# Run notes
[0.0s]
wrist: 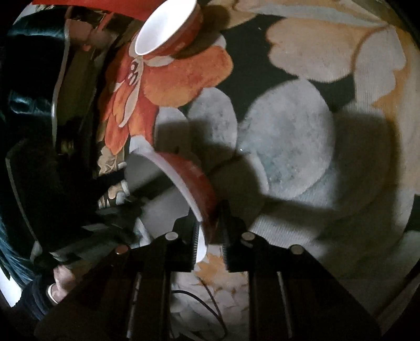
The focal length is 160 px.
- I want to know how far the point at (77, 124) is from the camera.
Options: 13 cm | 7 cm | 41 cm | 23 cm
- 41 cm
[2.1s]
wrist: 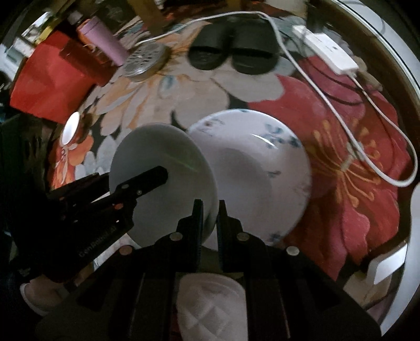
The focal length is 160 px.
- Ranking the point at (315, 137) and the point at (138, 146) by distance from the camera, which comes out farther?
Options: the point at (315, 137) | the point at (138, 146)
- the point at (315, 137)
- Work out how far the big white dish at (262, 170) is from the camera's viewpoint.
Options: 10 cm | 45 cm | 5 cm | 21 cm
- 21 cm
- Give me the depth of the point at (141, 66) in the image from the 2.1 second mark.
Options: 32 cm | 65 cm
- 32 cm
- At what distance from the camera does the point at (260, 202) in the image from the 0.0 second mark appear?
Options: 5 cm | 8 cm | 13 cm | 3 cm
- 13 cm
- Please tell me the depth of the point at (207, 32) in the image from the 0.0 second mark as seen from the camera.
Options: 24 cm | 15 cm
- 15 cm
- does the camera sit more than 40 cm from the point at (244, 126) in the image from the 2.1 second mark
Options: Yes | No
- No
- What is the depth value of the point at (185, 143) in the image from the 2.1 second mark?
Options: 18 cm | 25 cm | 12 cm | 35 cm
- 12 cm
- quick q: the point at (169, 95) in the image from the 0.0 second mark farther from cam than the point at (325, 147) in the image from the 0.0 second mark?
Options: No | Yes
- Yes
